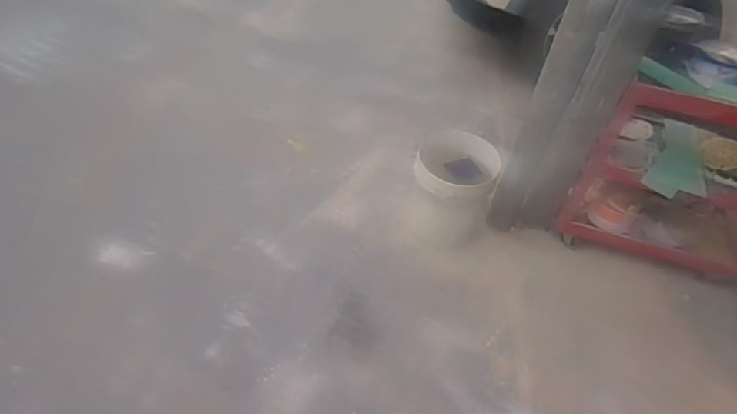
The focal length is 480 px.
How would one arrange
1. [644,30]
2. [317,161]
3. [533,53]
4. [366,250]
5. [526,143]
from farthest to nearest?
1. [533,53]
2. [317,161]
3. [366,250]
4. [526,143]
5. [644,30]

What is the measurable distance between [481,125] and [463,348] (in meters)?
1.210

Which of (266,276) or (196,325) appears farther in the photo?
(266,276)

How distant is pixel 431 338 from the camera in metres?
1.629

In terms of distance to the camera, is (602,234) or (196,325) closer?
(196,325)

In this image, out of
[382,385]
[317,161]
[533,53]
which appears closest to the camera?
[382,385]

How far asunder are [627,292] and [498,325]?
0.465 m

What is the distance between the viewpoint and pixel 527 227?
6.214 feet

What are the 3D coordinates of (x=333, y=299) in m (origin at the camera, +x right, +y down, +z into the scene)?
(-0.128, 0.333, 1.738)

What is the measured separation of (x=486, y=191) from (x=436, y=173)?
0.210 meters

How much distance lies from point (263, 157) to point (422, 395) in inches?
48.14

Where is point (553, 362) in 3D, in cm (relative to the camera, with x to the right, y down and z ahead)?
(58.8, 49.4, 155.7)

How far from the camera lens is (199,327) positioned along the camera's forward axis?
5.207ft

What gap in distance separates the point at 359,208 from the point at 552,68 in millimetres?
927

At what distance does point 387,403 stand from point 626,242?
107.4cm

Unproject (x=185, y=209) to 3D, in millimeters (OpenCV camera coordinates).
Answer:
(-712, 10, 1865)

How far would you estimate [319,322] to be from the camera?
166.4 cm

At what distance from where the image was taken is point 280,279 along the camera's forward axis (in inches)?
69.97

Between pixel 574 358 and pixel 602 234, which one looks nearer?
pixel 574 358

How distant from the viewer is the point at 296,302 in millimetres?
1713

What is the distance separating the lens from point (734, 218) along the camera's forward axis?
5.266 ft

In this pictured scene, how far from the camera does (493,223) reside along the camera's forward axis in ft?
6.244

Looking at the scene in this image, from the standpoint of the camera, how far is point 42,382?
1316 mm
